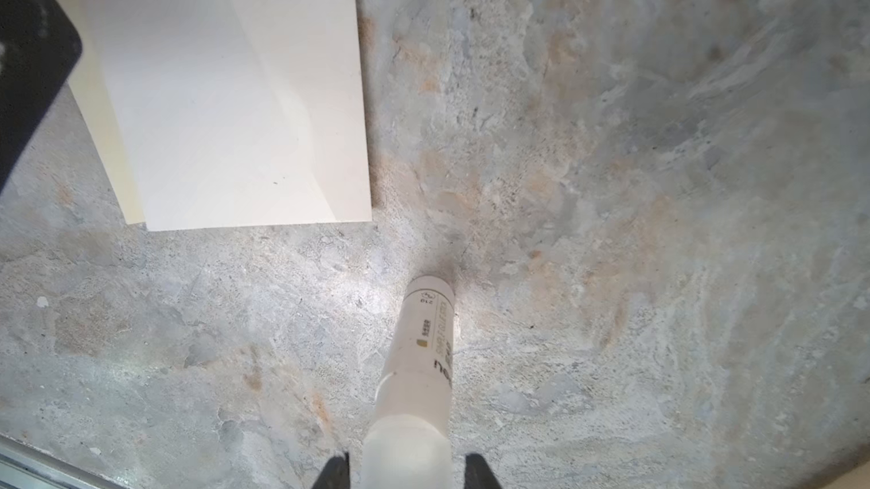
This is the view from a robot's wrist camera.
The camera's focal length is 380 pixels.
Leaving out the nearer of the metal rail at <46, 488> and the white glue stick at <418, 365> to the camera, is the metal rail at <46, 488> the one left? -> yes
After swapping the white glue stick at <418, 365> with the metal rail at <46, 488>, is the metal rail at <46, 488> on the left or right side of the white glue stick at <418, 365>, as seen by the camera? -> right
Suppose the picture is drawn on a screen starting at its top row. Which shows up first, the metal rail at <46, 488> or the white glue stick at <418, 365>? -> the white glue stick
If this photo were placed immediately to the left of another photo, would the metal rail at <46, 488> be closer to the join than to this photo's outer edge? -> no
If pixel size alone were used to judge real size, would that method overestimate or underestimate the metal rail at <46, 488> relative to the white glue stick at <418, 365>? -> underestimate
